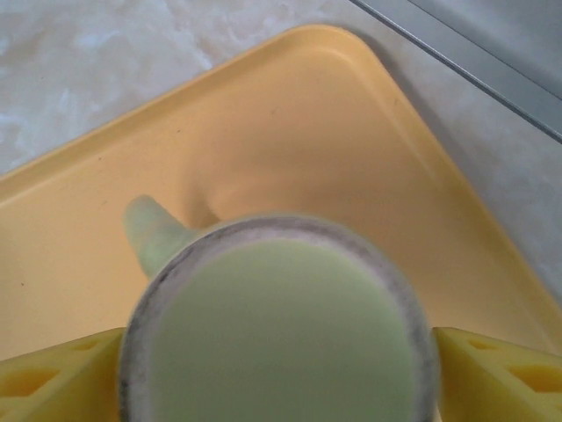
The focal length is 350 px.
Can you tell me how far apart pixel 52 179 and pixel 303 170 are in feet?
0.43

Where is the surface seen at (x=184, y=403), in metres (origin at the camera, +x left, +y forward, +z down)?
(0.020, 0.072, 0.040)

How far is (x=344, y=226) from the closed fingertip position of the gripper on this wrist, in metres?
0.09

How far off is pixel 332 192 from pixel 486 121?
0.308ft

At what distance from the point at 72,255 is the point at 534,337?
223 millimetres

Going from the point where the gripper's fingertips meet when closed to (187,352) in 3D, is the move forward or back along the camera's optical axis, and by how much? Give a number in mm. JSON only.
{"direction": "back", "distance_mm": 19}

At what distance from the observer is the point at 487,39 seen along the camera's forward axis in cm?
20.7

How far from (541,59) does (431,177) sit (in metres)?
0.11

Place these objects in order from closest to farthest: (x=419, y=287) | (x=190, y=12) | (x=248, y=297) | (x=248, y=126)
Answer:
(x=248, y=297), (x=419, y=287), (x=248, y=126), (x=190, y=12)

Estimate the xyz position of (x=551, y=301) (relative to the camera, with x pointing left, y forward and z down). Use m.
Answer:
(-0.121, 0.153, 0.039)

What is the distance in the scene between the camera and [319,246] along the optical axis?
79 mm

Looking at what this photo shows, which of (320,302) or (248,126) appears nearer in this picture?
(320,302)

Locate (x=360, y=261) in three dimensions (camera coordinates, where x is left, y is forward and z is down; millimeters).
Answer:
(-18, 78, 11)

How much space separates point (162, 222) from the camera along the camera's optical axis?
171 millimetres

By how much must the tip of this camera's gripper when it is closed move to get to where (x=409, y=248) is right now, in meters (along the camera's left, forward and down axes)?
(-0.061, 0.073, -0.019)

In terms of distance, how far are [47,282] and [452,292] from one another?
7.73 inches

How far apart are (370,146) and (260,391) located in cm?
13.8

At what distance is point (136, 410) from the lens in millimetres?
72

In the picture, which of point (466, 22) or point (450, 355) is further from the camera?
point (466, 22)

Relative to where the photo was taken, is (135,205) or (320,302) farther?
(135,205)

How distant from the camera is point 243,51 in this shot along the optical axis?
19.9 cm

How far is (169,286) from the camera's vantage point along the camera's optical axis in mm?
76

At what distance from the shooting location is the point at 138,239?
0.556ft

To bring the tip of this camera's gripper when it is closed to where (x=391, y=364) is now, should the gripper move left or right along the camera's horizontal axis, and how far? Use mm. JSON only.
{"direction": "right", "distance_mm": 24}

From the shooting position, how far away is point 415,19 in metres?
0.21

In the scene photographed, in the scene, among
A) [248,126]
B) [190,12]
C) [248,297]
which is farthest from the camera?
[190,12]

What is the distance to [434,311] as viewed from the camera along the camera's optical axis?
160mm
